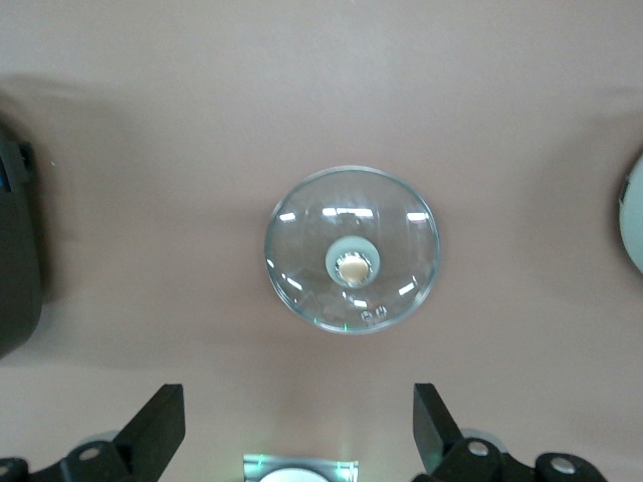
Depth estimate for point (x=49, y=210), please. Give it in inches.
Close to 20.9 inches.
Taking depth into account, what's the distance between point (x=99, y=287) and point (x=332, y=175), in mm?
376 millimetres
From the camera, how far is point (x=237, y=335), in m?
Looks like 0.581 metres.
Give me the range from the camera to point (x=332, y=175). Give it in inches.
Maybe 19.8 inches.
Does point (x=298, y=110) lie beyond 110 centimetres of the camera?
No.
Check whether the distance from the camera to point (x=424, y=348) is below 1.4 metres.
Yes.
